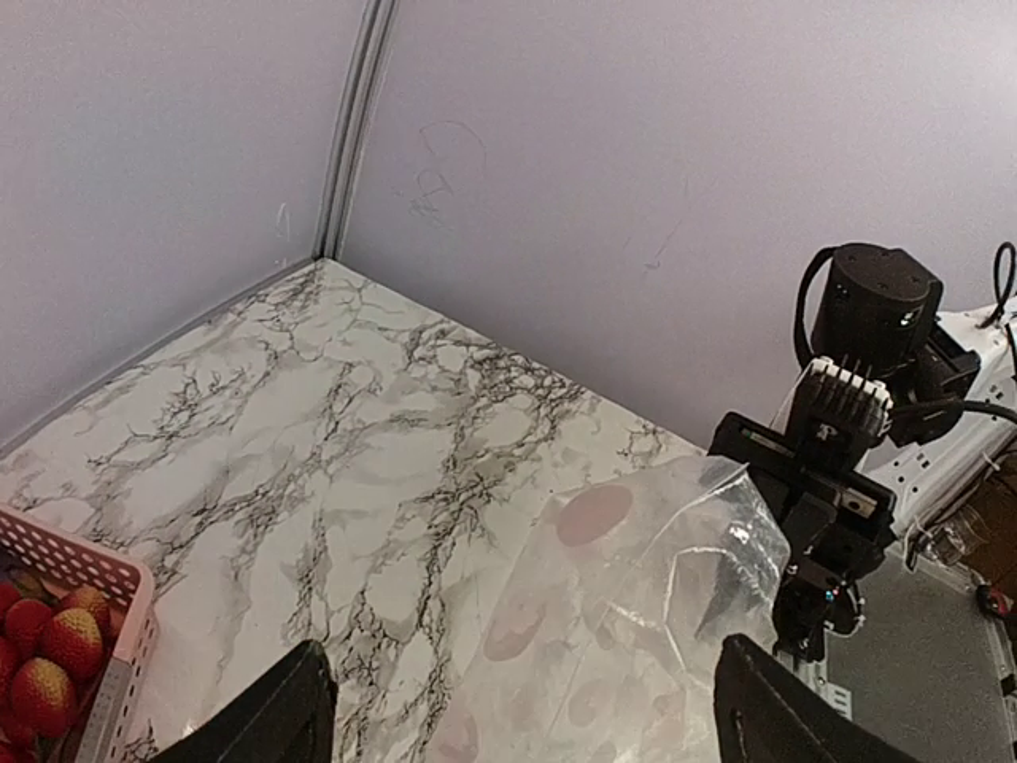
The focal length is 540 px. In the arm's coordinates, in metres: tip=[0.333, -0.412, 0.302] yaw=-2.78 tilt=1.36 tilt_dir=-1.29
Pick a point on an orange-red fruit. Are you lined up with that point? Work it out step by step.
Orange-red fruit: at (80, 631)
Spot straight below the gripper: below the image
Offset right in the image ≈ -0.181 m
Offset up in the image ≈ 0.039 m
Image right, in the arm's axes = (cos(yaw), sin(yaw)) = (cos(-2.78), sin(-2.78)) = (-0.935, -0.354)
Image up, in the arm's axes = (-sin(yaw), cos(yaw)) = (0.354, -0.935)
Move = offset right · image right + offset up · image up = -0.181 · (-0.935, -0.354) + 0.039 · (0.354, -0.935) = (0.183, 0.028) m
Goal = tip + move = (0.333, -0.412) + (0.183, 0.028) = (0.516, -0.384) m
Distance to move = √(0.183² + 0.028²) = 0.185 m
Lined up (within 0.02 m)? 0.185 ≥ 0.02, so no
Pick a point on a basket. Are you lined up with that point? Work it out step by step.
Basket: at (69, 560)
Spot straight below the gripper: below the image
Offset right in the image ≈ -0.238 m
Offset up in the image ≈ 0.095 m
Image right, in the arm's axes = (cos(yaw), sin(yaw)) = (cos(-2.78), sin(-2.78)) = (-0.935, -0.354)
Image up, in the arm's axes = (-sin(yaw), cos(yaw)) = (0.354, -0.935)
Move = offset right · image right + offset up · image up = -0.238 · (-0.935, -0.354) + 0.095 · (0.354, -0.935) = (0.256, -0.005) m
Goal = tip + move = (0.333, -0.412) + (0.256, -0.005) = (0.589, -0.417) m
Distance to move = √(0.256² + (-0.005)²) = 0.256 m
Lined up (within 0.02 m)? 0.256 ≥ 0.02, so no
